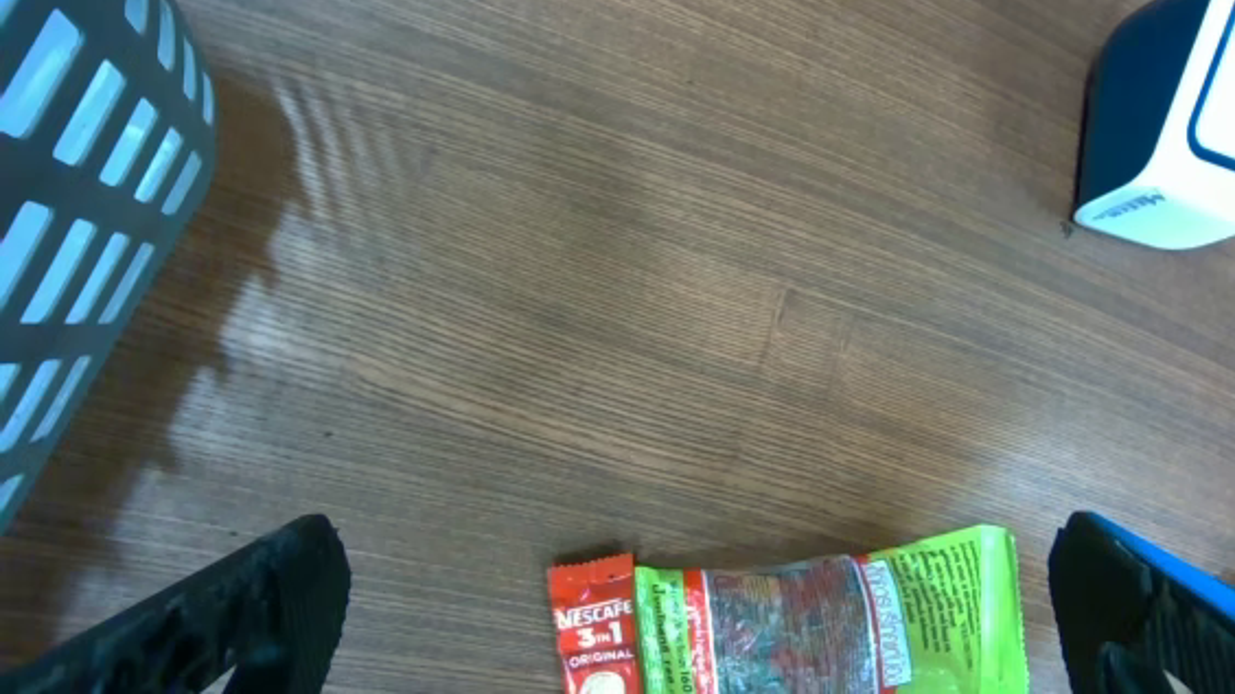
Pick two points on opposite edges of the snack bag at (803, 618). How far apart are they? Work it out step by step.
True size ≈ 16.2 cm
Edge pixels: (638, 627), (1018, 608)
Apparent size = √((1018 − 638)² + (627 − 608)²) = 380 px
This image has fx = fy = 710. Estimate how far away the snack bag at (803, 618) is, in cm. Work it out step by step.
Depth = focal length × true size / apparent size = 710 × 16.2 / 380 = 30.3 cm
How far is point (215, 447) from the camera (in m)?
0.257
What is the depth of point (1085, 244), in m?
0.388
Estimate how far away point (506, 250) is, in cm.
29.5
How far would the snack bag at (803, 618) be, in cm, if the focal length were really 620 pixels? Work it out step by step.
Depth = focal length × true size / apparent size = 620 × 16.2 / 380 = 26.4 cm
